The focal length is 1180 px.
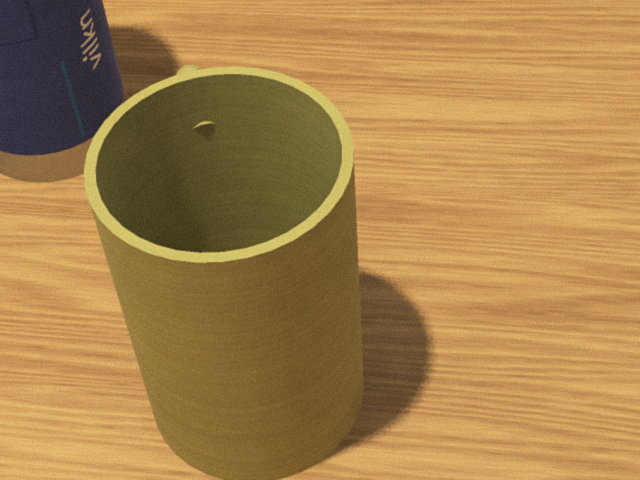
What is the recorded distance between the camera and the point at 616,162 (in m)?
0.442

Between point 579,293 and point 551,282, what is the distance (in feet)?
0.034

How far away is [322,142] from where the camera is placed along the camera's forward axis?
1.066ft

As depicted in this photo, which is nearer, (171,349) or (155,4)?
(171,349)

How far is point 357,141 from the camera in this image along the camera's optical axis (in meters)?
0.456

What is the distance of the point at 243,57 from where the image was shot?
0.492 meters

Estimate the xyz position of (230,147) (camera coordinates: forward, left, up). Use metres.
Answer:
(0.346, 0.026, 0.027)

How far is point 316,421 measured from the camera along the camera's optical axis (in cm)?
34.9

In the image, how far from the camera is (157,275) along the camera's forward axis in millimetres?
290

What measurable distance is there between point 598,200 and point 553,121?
4.3cm

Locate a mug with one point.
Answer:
[252,314]

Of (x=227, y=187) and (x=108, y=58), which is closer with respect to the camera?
(x=227, y=187)

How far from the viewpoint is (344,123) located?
0.309 meters

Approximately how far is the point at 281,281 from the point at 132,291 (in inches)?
1.61

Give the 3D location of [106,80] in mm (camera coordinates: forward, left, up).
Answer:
(437, 79, 59)

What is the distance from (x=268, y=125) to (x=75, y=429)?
0.399 ft

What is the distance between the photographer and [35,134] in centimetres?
43.1

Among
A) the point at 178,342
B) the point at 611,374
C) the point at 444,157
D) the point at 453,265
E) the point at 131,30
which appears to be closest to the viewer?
the point at 178,342
